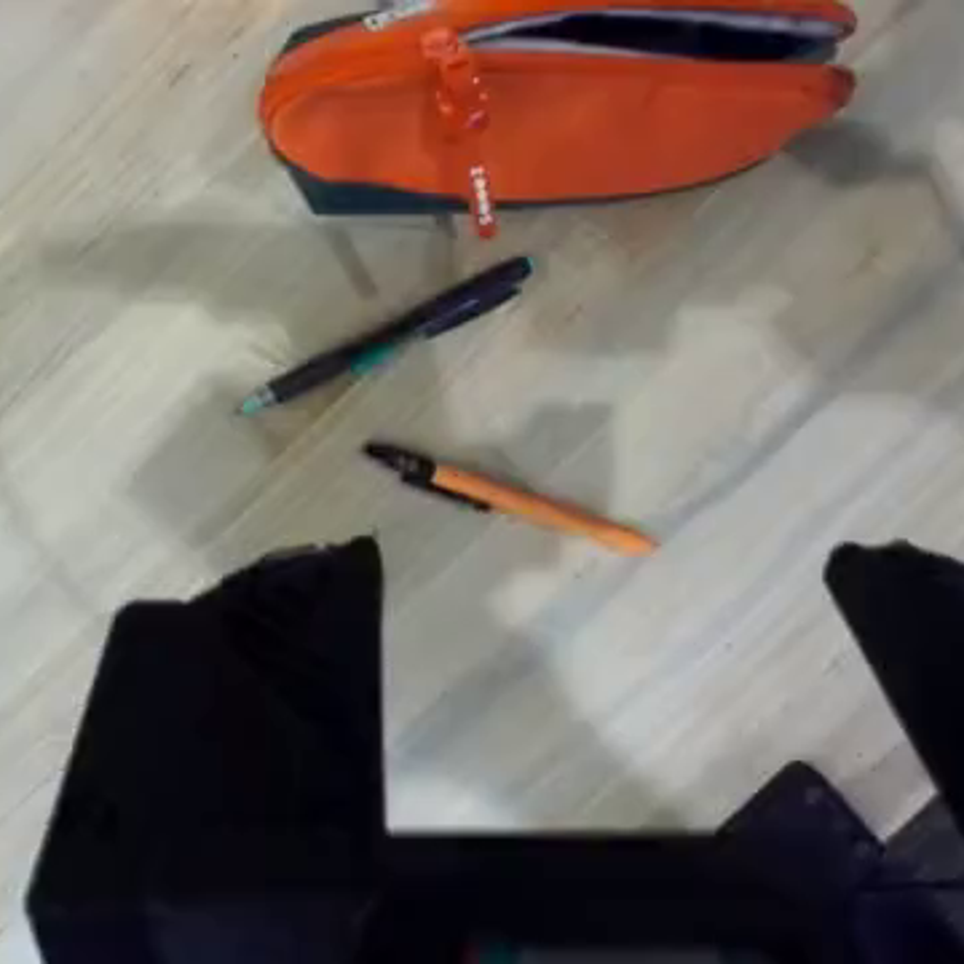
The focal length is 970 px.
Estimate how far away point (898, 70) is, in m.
0.45
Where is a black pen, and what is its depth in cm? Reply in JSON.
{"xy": [394, 338], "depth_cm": 42.9}
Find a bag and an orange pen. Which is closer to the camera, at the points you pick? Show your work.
Bag: at (555, 121), depth ~ 35.7 cm
Orange pen: at (515, 502), depth ~ 44.5 cm
Comparison: 35.7 < 44.5
Closer to the camera: bag
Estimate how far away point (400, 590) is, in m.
0.45
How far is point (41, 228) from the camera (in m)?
0.41
